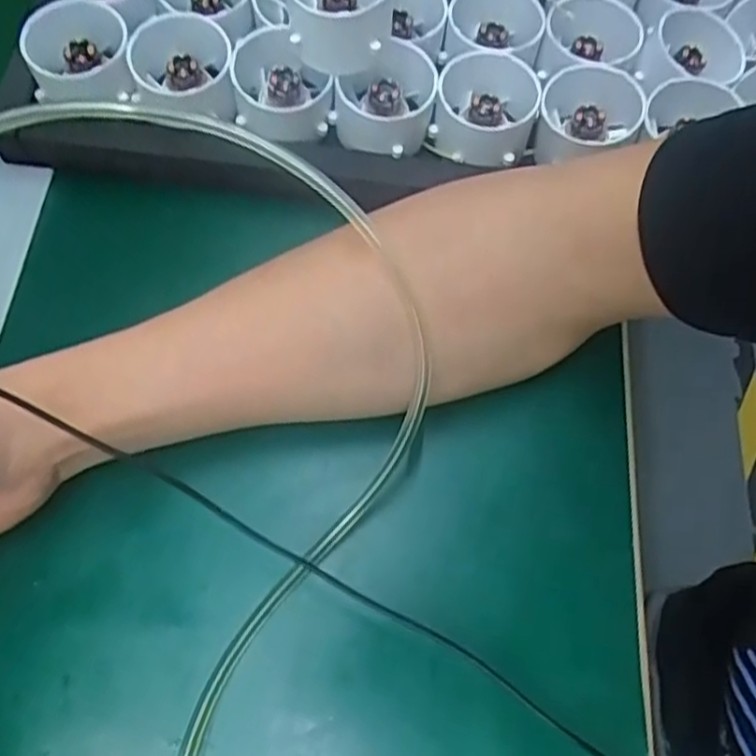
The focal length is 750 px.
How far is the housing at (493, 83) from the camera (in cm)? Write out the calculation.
Edges: (484, 50), (485, 168)
Physical span ≈ 5.9 cm
Span in pixels = √((485 - 484)² + (168 - 50)²) = 118 px
Distance = focal length × physical span / span in pixels = 750 × 5.9 / 118 = 37.5 cm
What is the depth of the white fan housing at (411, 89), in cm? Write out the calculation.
Edges: (394, 37), (394, 158)
Physical span ≈ 6.0 cm
Span in pixels = 158 - 37 = 121 px
Distance = focal length × physical span / span in pixels = 750 × 6.0 / 121 = 37.2 cm
